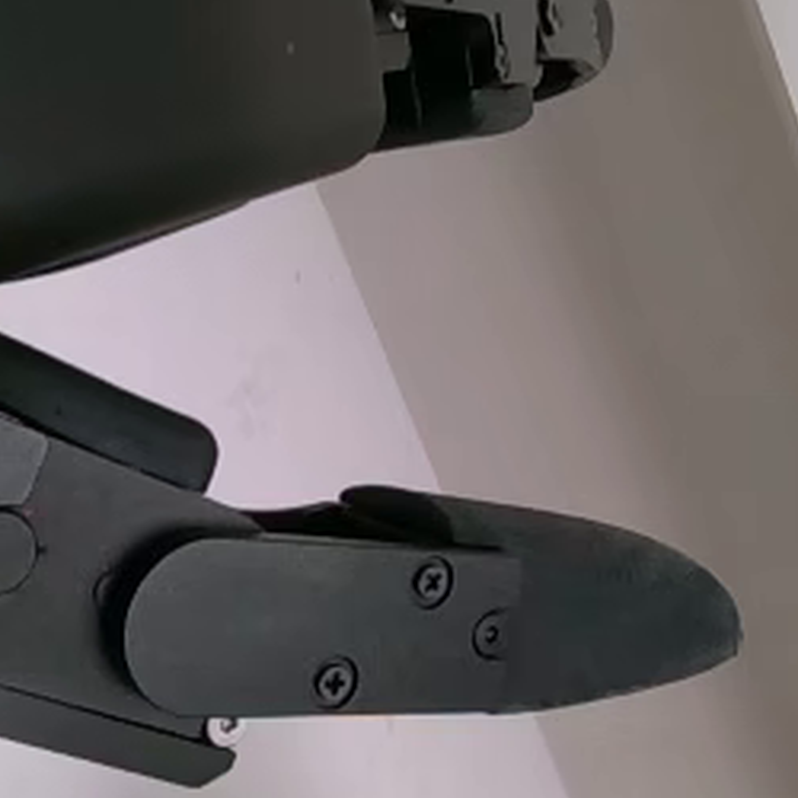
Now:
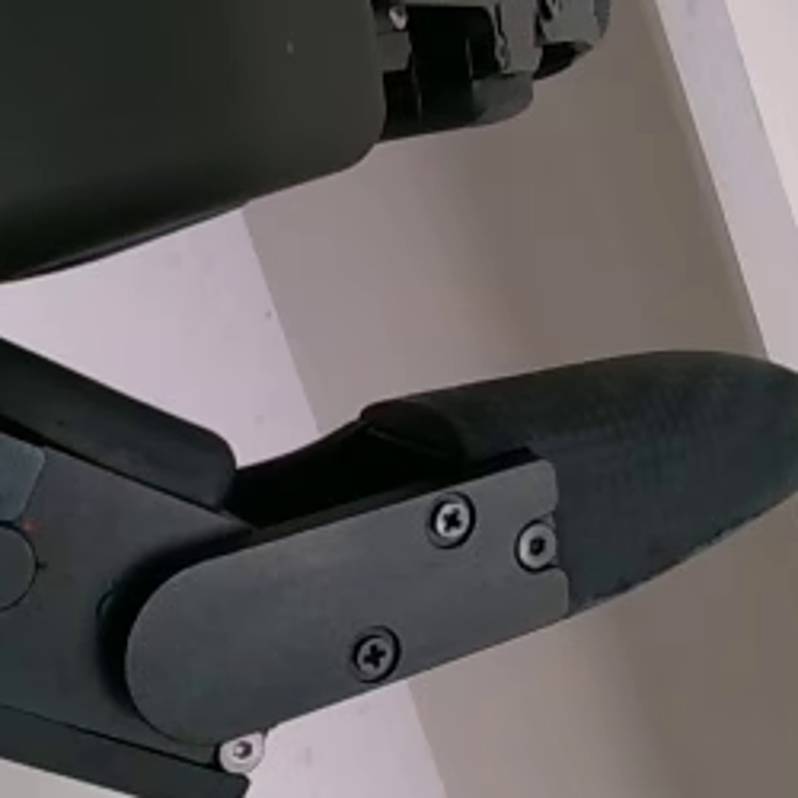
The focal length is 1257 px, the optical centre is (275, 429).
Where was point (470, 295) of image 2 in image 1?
[514, 133]
